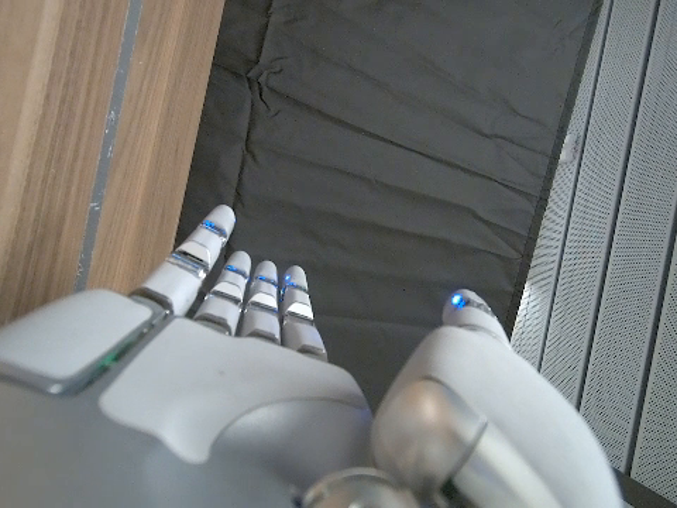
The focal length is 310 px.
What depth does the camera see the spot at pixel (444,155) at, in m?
0.76 m

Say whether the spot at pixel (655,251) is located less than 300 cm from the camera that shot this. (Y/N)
Y

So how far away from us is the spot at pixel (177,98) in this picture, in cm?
35 cm

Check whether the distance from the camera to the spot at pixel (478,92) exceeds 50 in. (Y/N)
N

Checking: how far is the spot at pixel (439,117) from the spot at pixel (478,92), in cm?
12 cm

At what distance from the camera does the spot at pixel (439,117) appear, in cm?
74 cm

